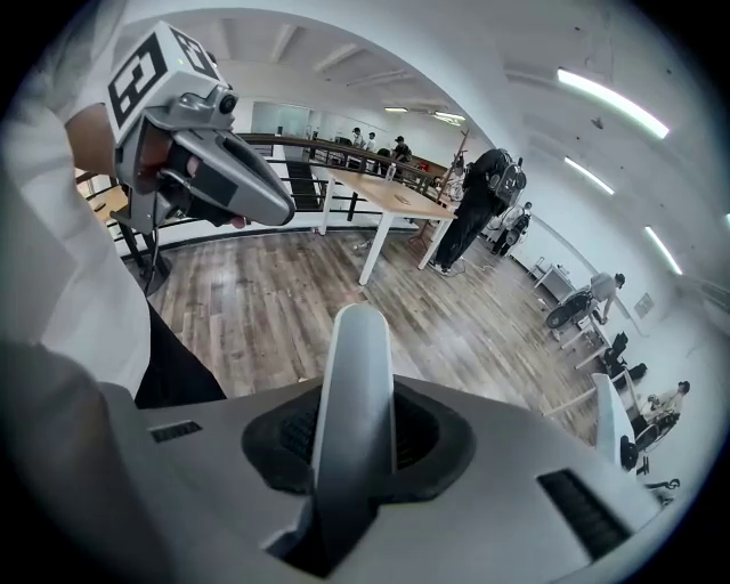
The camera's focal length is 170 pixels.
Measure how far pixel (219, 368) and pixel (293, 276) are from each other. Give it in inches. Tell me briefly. Somewhere around 35.2in.
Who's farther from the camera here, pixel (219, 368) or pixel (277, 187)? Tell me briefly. Pixel (219, 368) is further.
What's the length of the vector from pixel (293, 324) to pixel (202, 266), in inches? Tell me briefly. ~41.0in
